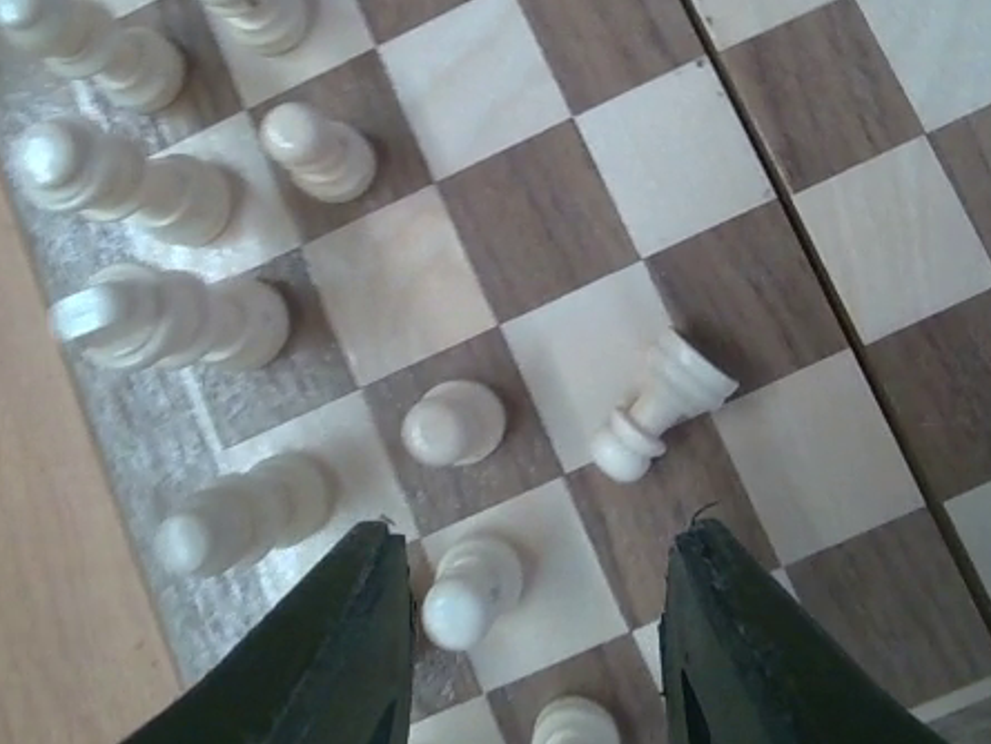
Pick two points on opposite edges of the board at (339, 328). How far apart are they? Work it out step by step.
Physical size ≈ 14.1 cm
Endpoints: (99, 440), (749, 137)
Size in pixels = √((749 − 99)² + (440 − 137)²) = 717 px
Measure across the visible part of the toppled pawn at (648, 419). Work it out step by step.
Physical size ≈ 2.7 cm
Endpoints: (604, 471), (702, 357)
Size in pixels = √((702 − 604)² + (471 − 357)²) = 150 px
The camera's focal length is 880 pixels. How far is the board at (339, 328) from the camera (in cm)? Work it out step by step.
Depth = focal length × physical size ÷ size in pixels = 880 × 14.1 ÷ 717 = 17.3 cm
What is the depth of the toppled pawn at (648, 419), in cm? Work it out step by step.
Depth = focal length × physical size ÷ size in pixels = 880 × 2.7 ÷ 150 = 15.8 cm
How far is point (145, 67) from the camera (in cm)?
17.0
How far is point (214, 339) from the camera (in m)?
0.146
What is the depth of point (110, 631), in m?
0.195
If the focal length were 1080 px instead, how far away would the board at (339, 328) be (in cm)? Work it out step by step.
Depth = focal length × physical size ÷ size in pixels = 1080 × 14.1 ÷ 717 = 21.2 cm
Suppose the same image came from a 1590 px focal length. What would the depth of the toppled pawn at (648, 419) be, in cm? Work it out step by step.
Depth = focal length × physical size ÷ size in pixels = 1590 × 2.7 ÷ 150 = 28.6 cm
